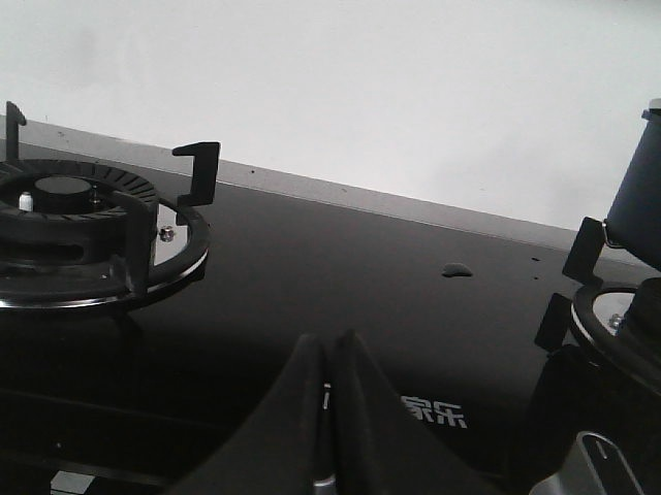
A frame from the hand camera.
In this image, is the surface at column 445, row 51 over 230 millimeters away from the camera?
Yes.
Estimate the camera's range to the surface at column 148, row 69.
532 millimeters.
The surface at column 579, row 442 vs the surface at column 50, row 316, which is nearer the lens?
The surface at column 579, row 442.
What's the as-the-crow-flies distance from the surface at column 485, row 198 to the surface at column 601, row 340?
269 millimeters.
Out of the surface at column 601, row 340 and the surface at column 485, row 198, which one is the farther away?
The surface at column 485, row 198.
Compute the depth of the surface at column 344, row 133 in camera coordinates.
555 millimeters.
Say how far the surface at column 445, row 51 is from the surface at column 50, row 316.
432 millimeters.
